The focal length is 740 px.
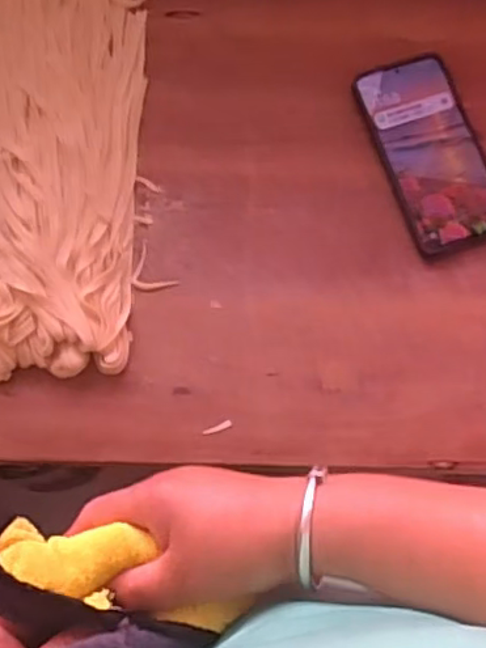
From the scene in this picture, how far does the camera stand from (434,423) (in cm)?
55.0

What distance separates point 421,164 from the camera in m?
0.60

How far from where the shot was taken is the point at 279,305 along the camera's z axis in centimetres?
57.8

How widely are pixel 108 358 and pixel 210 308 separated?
0.09 metres

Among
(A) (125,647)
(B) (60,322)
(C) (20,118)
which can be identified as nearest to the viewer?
(A) (125,647)

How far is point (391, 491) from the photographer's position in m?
0.32

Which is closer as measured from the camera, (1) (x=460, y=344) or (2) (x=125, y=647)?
(2) (x=125, y=647)

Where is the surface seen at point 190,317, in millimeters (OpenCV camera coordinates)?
(-40, -5, 573)

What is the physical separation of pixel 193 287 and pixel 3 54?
25.5 cm

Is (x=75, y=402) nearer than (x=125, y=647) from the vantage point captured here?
No

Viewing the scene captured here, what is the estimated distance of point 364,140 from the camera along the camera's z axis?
617mm

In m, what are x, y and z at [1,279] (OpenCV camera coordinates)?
(-0.179, -0.032, 0.554)

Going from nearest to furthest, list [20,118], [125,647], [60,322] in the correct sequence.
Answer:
[125,647] → [60,322] → [20,118]

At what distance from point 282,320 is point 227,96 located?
0.20m

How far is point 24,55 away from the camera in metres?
0.63

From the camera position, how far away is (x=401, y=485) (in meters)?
0.32

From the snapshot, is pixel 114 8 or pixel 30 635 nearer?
pixel 30 635

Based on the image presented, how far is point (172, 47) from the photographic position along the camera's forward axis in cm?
64.7

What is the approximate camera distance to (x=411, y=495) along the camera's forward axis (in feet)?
1.02

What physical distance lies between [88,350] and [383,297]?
22.9cm

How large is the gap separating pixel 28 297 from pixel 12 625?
280 millimetres

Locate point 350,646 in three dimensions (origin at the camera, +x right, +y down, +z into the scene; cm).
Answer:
(3.1, 9.4, 21.0)

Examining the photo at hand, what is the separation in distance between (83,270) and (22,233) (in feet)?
0.17
